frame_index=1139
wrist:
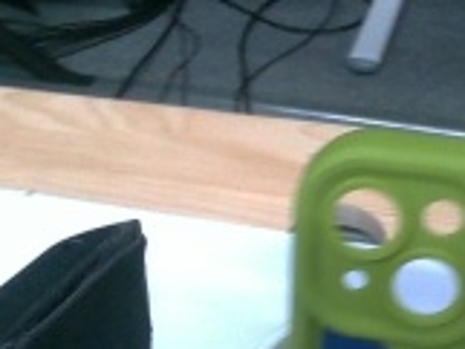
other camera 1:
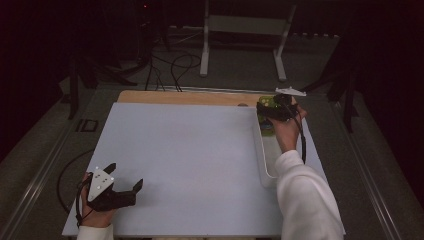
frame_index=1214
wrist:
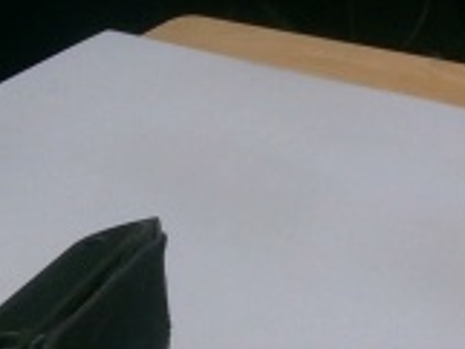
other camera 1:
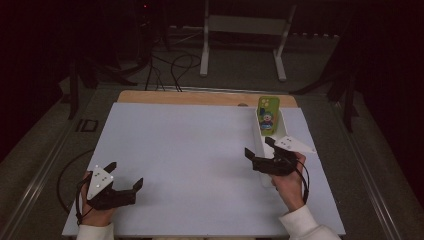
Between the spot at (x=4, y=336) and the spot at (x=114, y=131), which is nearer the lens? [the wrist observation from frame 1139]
It looks like the spot at (x=4, y=336) is nearer.
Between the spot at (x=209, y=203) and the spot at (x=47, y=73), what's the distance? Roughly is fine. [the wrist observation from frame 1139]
About 1266 mm, straight-line.
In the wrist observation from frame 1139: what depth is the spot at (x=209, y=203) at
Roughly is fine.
Roughly 337 mm.
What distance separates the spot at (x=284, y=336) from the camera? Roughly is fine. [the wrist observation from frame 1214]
It's 290 mm away.
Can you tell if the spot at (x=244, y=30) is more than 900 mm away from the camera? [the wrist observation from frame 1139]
Yes.
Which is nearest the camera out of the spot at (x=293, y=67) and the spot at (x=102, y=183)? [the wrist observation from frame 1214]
The spot at (x=102, y=183), by the look of it.
